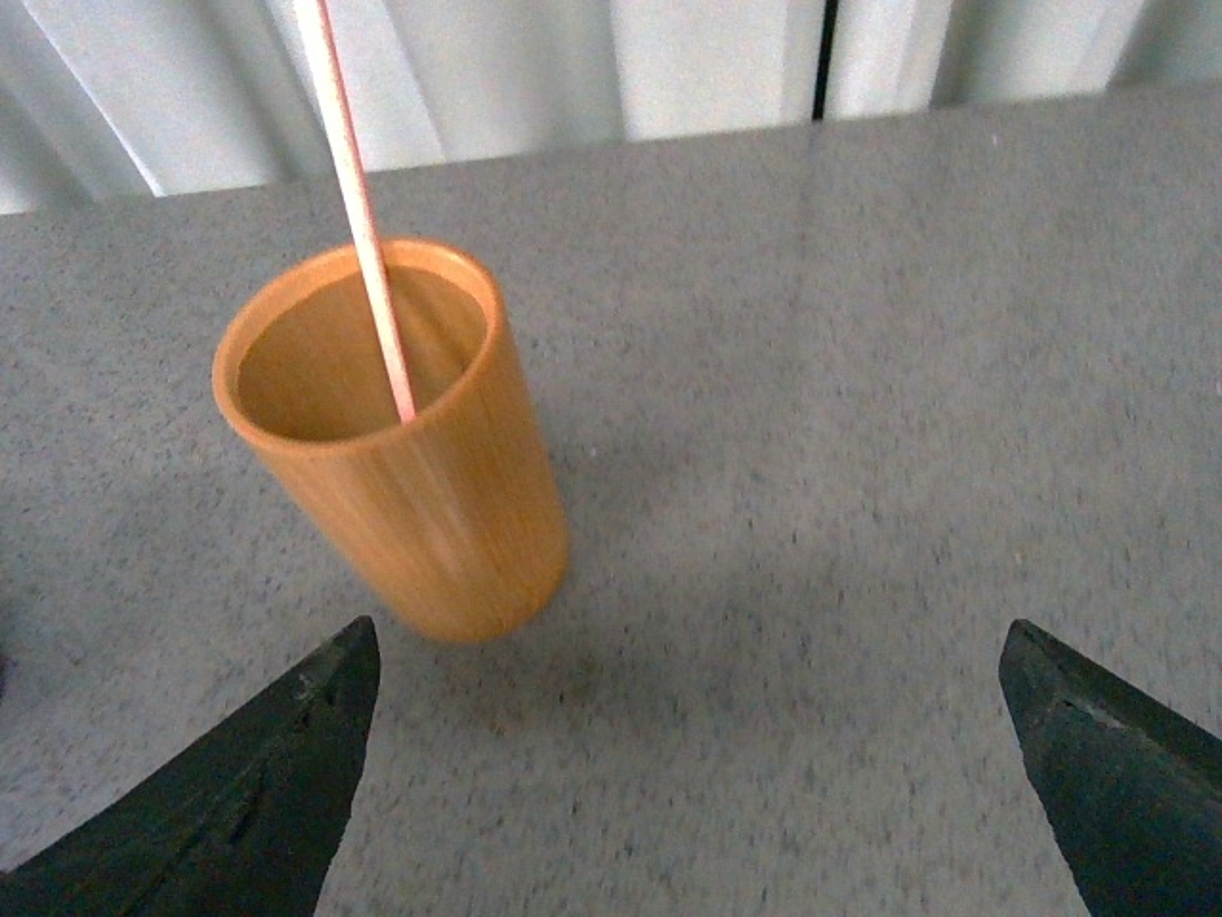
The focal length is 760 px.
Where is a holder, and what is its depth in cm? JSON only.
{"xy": [398, 449], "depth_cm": 18.8}
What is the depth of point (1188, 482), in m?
0.30
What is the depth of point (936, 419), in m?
0.33
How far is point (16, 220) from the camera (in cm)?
50.3
